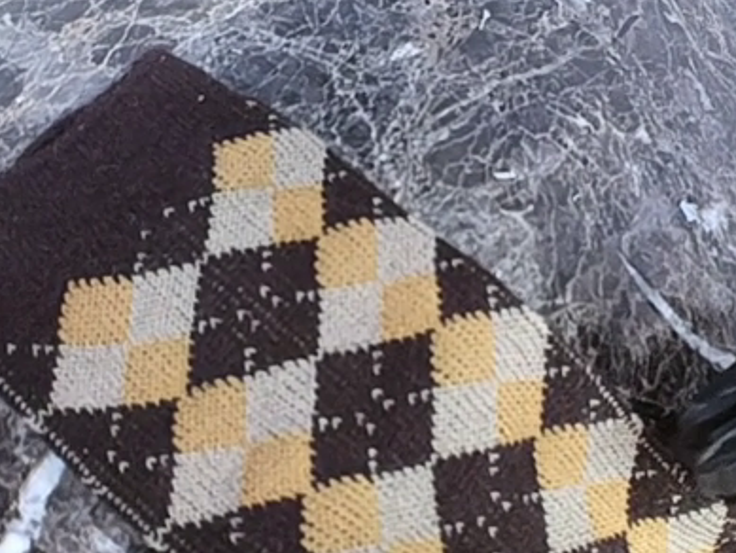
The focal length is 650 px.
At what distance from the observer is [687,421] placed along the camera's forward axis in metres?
0.110

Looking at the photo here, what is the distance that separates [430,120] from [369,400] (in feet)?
0.237

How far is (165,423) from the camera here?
10.3 cm

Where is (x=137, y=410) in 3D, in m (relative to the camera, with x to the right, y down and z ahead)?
(-0.039, 0.022, 0.103)

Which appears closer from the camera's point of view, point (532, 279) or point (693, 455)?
point (693, 455)

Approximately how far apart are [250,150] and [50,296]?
1.88 inches

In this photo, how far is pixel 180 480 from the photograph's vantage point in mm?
100

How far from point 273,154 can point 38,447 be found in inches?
2.85

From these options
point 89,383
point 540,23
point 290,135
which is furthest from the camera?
point 540,23

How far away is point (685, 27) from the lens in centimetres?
19.3

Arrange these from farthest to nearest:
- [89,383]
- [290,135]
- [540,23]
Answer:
[540,23]
[290,135]
[89,383]

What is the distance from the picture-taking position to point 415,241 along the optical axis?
126mm

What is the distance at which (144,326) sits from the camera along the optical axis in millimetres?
108

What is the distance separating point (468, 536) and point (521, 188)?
8.2cm

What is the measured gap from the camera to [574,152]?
16.0 centimetres

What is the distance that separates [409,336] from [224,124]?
0.183ft

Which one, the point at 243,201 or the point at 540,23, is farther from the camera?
the point at 540,23

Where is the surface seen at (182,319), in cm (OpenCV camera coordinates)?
(-3.2, 0.7, 11.0)

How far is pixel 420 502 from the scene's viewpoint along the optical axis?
0.108m

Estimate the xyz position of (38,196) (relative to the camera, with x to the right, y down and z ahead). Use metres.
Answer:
(-0.061, -0.015, 0.109)

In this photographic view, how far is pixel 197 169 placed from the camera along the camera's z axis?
0.397 ft

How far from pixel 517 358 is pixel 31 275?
3.60 inches

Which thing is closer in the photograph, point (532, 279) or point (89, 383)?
point (89, 383)
